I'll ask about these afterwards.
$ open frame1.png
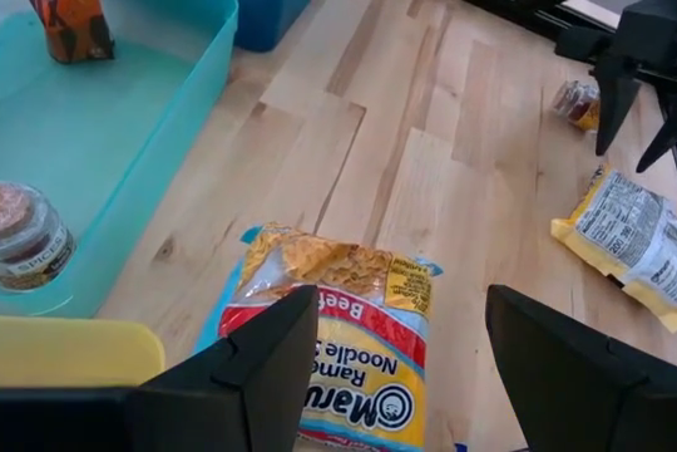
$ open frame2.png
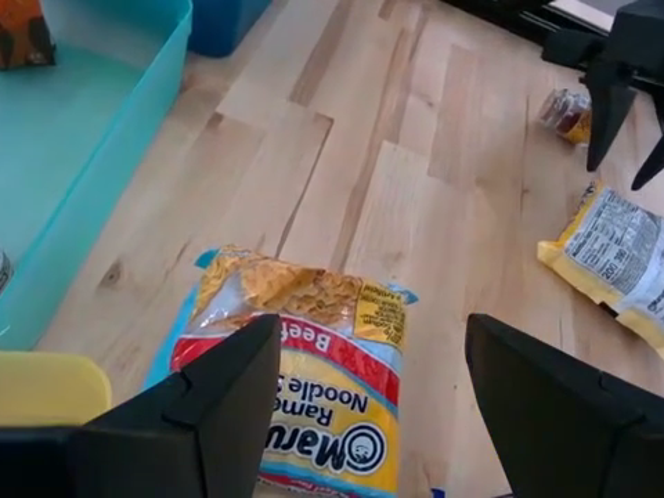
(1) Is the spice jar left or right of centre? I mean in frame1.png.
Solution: right
